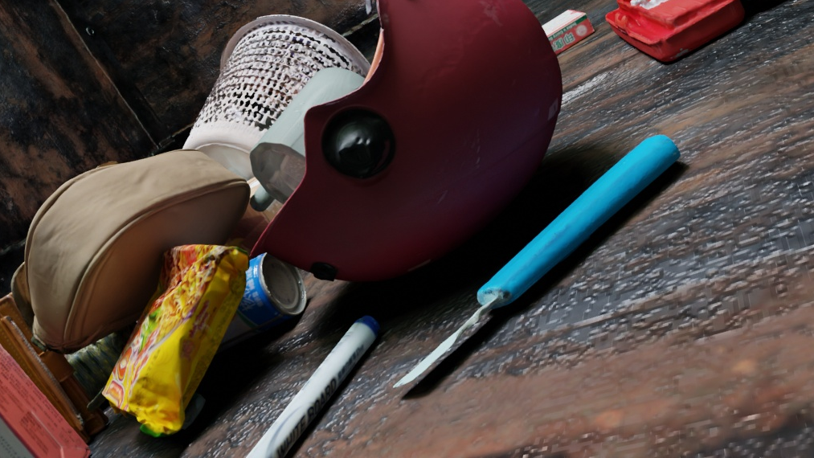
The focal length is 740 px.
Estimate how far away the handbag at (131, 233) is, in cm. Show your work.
Opposite edges: (32, 336), (224, 167)
Physical span ≈ 20.9 cm
Span in the image = √((224 - 32)² + (336 - 167)²) = 256 px
Distance = focal length · physical span / span in the image = 740 · 20.9 / 256 = 60.4 cm
